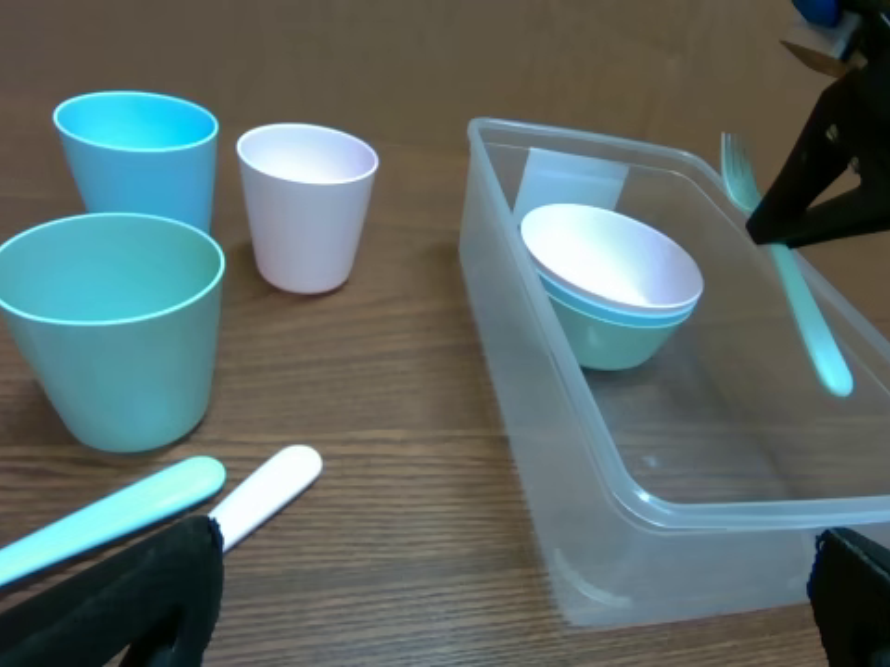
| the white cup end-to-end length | 102 mm |
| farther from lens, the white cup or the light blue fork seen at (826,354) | the white cup |
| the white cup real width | 64 mm |
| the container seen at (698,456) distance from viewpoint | 351 mm |
